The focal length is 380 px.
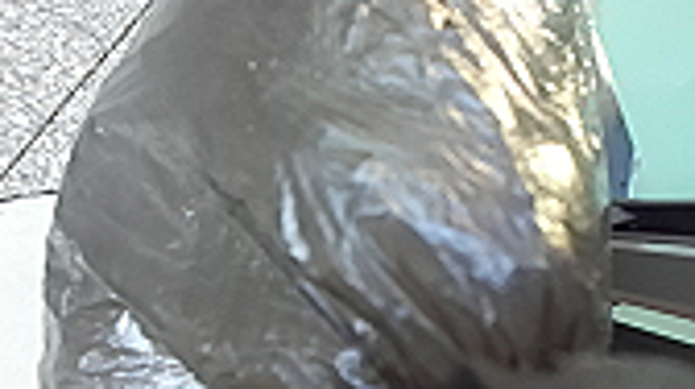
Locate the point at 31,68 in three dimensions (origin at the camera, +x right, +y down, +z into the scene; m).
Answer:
(-0.581, -0.232, 0.686)

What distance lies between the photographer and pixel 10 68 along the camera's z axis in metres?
0.69

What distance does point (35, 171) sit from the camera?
61.3 cm

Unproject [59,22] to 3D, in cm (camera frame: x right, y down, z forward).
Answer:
(-54.7, -32.7, 71.1)

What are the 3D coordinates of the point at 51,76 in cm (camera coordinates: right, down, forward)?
(-54.1, -21.6, 68.4)

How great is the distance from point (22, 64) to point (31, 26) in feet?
0.26

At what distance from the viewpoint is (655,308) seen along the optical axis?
119 mm

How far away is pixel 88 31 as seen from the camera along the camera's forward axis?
0.70 metres

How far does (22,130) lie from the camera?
0.64m

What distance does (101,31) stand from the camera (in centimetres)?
69.1

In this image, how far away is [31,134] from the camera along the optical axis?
2.095 ft

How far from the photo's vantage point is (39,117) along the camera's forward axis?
0.66 m

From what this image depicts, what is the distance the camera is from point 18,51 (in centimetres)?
68.9
